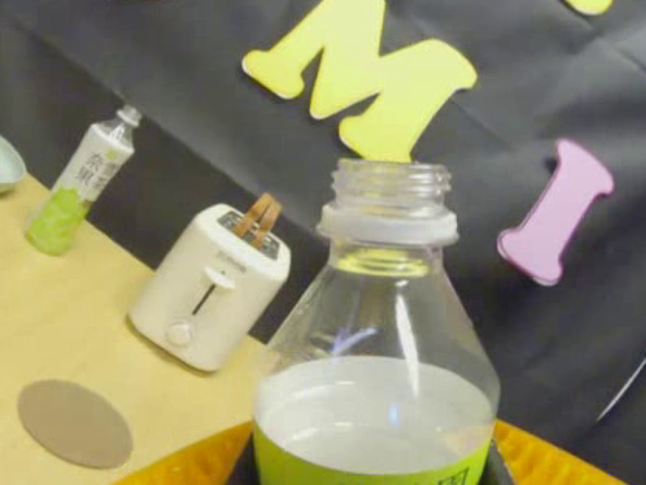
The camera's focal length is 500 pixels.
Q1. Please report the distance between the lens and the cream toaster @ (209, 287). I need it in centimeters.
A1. 49.9 centimeters

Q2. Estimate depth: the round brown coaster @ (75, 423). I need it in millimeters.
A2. 320 millimeters

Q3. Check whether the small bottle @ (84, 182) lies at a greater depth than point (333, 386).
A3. yep

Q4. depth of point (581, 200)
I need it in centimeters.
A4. 87.0 centimeters

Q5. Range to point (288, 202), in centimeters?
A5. 80.7 centimeters

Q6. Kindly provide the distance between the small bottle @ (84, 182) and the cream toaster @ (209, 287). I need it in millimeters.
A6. 207 millimeters

